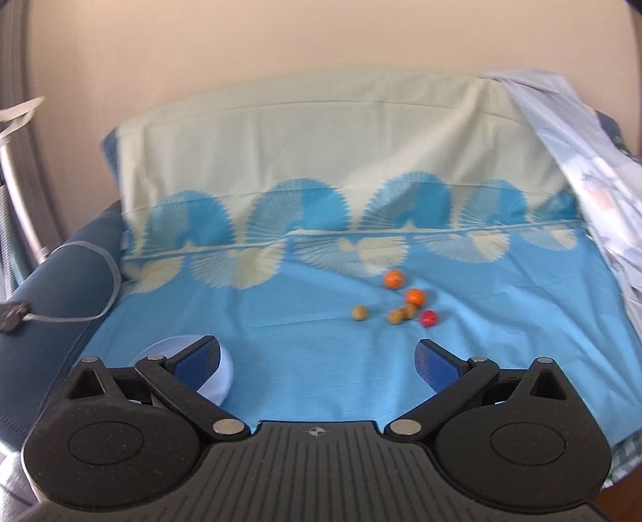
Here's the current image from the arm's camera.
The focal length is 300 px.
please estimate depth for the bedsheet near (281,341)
48.7 centimeters
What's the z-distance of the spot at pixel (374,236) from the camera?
70.3 centimeters
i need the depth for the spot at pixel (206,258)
70.9 centimeters
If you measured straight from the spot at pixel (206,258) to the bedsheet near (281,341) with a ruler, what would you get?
34.1 centimeters
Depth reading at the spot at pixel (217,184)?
68.4 centimeters
